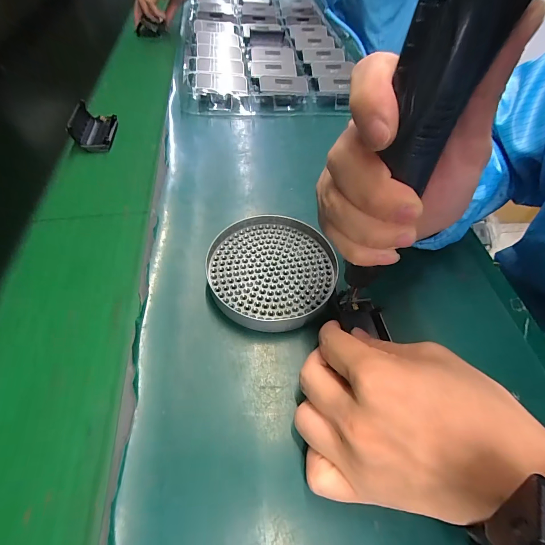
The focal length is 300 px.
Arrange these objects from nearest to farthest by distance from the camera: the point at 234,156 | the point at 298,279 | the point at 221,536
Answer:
the point at 221,536, the point at 298,279, the point at 234,156

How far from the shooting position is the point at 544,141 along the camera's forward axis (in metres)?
0.26

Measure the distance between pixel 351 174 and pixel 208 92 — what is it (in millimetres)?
378

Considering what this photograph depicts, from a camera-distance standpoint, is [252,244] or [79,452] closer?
[79,452]

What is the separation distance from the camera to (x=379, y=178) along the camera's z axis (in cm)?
15.3

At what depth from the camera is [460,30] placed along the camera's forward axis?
0.381ft

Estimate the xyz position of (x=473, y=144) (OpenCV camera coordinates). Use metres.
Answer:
(0.103, -0.066, 0.157)

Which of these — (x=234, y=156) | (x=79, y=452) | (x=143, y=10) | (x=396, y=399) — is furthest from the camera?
(x=143, y=10)

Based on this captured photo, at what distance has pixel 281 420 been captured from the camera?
215mm

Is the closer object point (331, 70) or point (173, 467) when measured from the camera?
point (173, 467)

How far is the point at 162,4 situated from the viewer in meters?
0.61

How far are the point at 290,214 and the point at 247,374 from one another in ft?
0.60

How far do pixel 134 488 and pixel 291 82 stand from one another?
0.52m

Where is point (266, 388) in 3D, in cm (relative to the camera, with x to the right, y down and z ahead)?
(-0.4, 8.6, 22.6)

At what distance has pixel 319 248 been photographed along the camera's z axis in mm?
292

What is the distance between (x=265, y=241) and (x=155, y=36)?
25.49 inches

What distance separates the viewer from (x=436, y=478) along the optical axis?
14.7 cm

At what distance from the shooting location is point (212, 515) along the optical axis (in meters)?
0.18

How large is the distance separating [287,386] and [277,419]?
0.077 ft

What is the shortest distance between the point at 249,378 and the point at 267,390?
1.6 cm

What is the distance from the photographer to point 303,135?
437mm

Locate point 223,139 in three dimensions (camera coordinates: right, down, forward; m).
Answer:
(-0.068, -0.183, 0.418)

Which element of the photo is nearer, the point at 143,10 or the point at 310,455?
the point at 310,455
